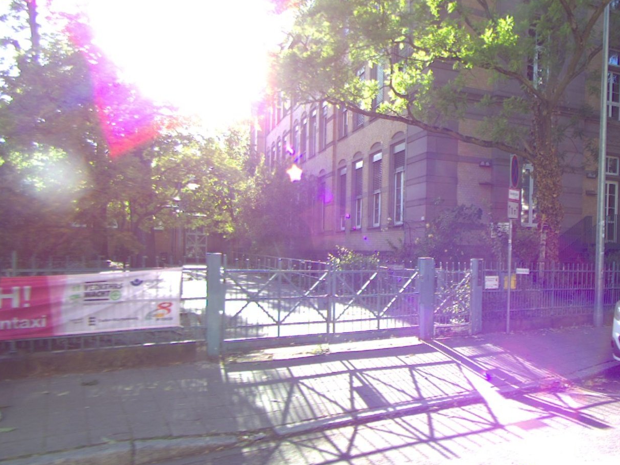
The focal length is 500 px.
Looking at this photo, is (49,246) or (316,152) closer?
(49,246)

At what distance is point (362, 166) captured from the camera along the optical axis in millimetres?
22407

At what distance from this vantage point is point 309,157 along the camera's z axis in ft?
101

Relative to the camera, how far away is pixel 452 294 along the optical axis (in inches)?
337

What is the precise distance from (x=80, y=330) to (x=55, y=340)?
628 millimetres

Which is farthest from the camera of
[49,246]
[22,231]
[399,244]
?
[399,244]

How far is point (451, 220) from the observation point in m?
16.0

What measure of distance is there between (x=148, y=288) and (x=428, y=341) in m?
4.28

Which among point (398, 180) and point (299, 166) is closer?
point (398, 180)

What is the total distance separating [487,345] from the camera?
301 inches

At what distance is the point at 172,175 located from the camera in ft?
32.7

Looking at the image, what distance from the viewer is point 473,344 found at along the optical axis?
25.1ft

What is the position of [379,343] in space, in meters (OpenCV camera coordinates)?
(1.10, 1.66, 7.72)

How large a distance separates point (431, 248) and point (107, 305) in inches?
419

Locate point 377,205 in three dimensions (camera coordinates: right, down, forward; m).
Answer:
(2.89, -1.11, 21.29)

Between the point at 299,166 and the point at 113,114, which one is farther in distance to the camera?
the point at 299,166

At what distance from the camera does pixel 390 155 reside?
65.1 feet

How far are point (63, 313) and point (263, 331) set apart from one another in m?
3.37

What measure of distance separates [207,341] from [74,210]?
2.57 m

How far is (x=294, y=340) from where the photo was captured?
741cm

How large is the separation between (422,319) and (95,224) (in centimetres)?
504

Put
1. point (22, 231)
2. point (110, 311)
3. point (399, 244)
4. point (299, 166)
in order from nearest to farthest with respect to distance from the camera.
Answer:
point (22, 231) → point (110, 311) → point (399, 244) → point (299, 166)

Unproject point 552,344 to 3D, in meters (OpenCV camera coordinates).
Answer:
(3.95, 1.76, 7.68)
